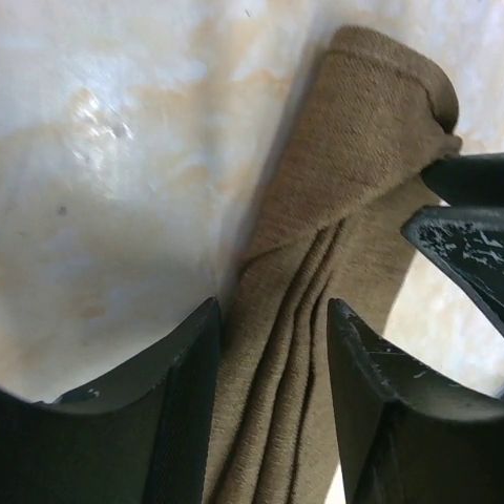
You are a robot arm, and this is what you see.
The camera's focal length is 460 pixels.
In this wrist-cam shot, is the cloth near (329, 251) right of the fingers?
yes
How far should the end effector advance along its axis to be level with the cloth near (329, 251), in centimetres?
That'd be 2.1 cm.
